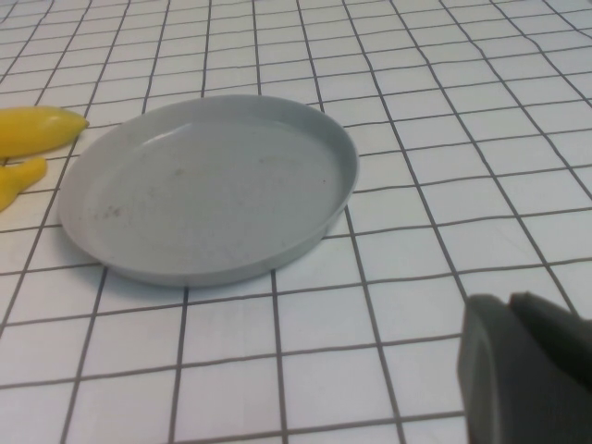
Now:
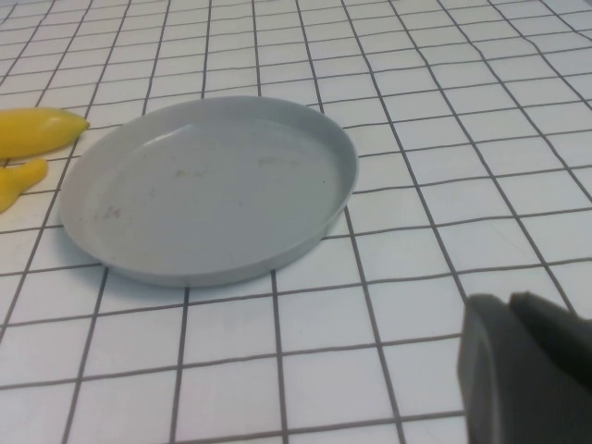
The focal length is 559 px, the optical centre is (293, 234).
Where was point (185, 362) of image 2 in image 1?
[184, 361]
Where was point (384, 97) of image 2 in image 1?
[384, 96]
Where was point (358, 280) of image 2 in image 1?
[358, 280]
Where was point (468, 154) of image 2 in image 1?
[469, 153]
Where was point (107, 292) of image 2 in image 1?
[106, 292]
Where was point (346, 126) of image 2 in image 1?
[346, 125]
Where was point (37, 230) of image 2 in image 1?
[36, 230]
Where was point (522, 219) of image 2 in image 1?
[523, 219]
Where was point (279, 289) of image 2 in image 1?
[279, 289]
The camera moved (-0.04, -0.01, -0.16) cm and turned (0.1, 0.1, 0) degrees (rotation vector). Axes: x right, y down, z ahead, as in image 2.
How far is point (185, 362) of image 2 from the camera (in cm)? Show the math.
Same point in image 1: (184, 361)
Lens distortion: small
Corrected for the turn = (184, 361) rotated by (-0.1, -0.1, 0) degrees = (183, 362)
Disparity in x = 183 - 185 = -2 px, too small to triangulate
Depth ~ 27.3 cm
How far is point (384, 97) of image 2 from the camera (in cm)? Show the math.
Same point in image 1: (384, 96)
Lens distortion: small
Corrected for the turn = (384, 96) rotated by (-0.1, -0.1, 0) degrees = (383, 97)
Disparity in x = 383 - 384 = -1 px, too small to triangulate
Depth ~ 45.3 cm
